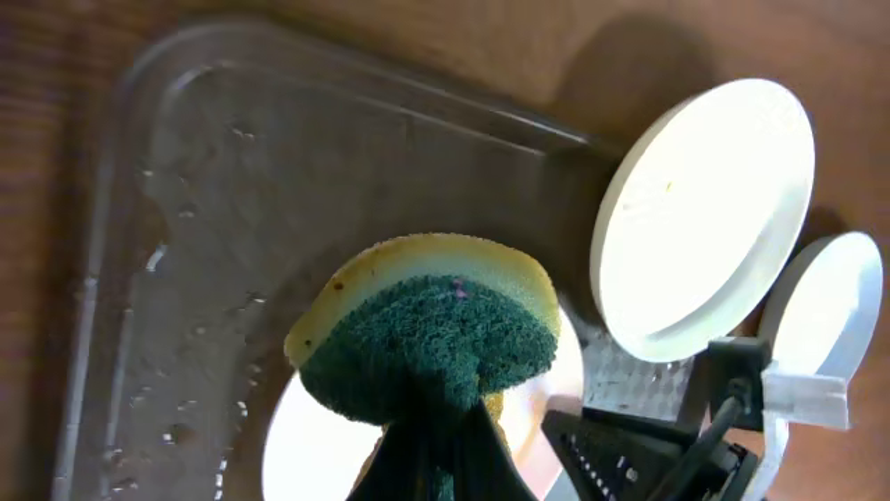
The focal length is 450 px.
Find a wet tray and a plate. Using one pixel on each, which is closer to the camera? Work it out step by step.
Wet tray: at (292, 152), depth ≈ 19.9 cm
Plate: at (702, 208), depth ≈ 31.1 cm
Depths: 19.9 < 31.1
Answer: wet tray
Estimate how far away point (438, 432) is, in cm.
8.9
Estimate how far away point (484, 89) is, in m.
0.23
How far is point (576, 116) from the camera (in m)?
0.27
